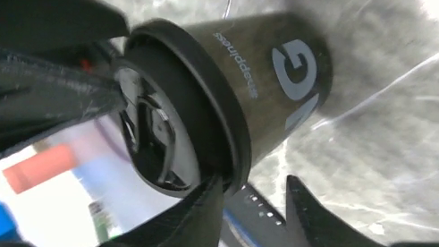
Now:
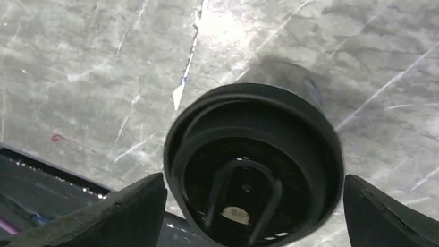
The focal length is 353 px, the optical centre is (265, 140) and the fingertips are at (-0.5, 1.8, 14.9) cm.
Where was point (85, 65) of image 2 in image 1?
out of view
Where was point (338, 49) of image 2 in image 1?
[365, 7]
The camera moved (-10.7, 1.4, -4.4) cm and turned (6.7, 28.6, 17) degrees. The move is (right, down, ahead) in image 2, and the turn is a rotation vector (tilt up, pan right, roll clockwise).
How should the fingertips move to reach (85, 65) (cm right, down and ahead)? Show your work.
Match in image 1: out of view, so can't triangulate
Estimated depth: about 26.4 cm
Right of the camera = (x - centre x) * depth / focal length = (85 - 265) * 26.4 / 353 = -13.5 cm
Down from the camera = (y - centre y) * depth / focal length = (65 - 140) * 26.4 / 353 = -5.6 cm
Offset = (right, down, depth) - fingertips = (-13.5, -5.6, 26.4) - (-0.5, 1.8, 14.9) = (-13.0, -7.4, 11.5) cm
Would closing now pinch that exact spot? no
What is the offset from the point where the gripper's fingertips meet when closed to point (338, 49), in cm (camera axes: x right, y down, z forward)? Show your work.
Match in image 1: (365, 7)
Lens distortion: small
With the camera's turn undone = (365, 7) rotated by (-6.7, -28.6, -17) degrees = (150, 55)
Shift in x = 150 - 338 = -188 px
Pixels from centre = 150 - 265 = -115 px
Depth = (focal length * move right - pixels from centre * move ahead) / shift = (353 * (-10.7) - (-115) * (-4.4)) / (-188) = (-3777.1 - 506) / (-188) = -4283.1 / (-188) = 22.8 cm
Right of the camera = (x - centre x) * depth / focal length = (338 - 265) * 22.8 / 353 = 4.7 cm
Down from the camera = (y - centre y) * depth / focal length = (49 - 140) * 22.8 / 353 = -5.9 cm
Offset = (right, down, depth) - fingertips = (4.7, -5.9, 22.8) - (-0.5, 1.8, 14.9) = (5.2, -7.7, 7.9) cm
Would closing now pinch that exact spot? no
